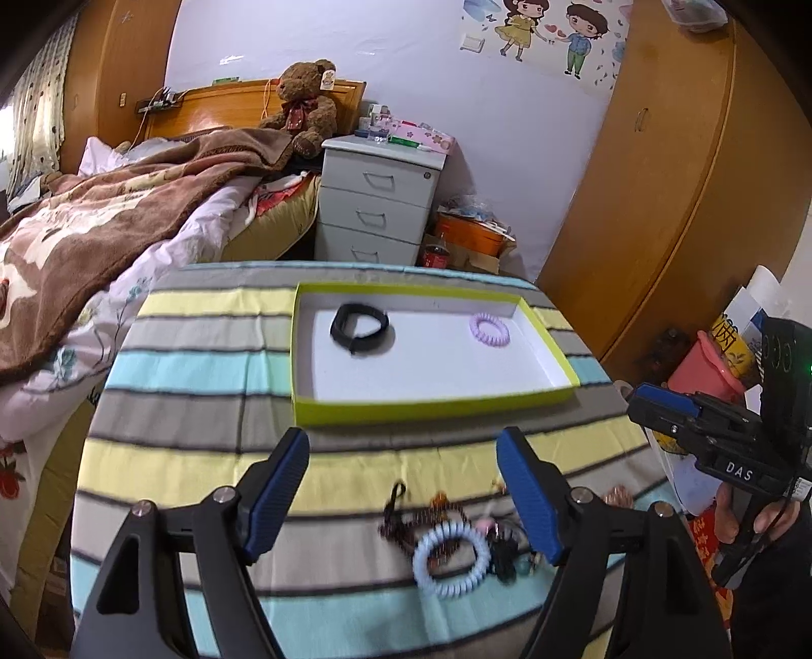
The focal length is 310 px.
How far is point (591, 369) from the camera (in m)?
0.365
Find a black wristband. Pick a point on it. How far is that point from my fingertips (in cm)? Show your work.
Where the fingertips would meet: at (400, 430), depth ~ 13.1 cm
Black wristband: at (356, 344), depth ~ 28.4 cm
Forward = object depth - fingertip depth = 28.4 - 13.1 = 15.3 cm
Right of the fingertips ~ -4.1 cm
Down from the fingertips ~ -3.9 cm
Straight-line distance = sqrt(forward**2 + right**2 + down**2) = sqrt(15.3**2 + (-4.1)**2 + (-3.9)**2) = 16.3 cm
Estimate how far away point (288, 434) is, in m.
0.107
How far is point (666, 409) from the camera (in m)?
0.147
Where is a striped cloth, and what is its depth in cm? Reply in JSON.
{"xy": [196, 399], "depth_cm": 21.6}
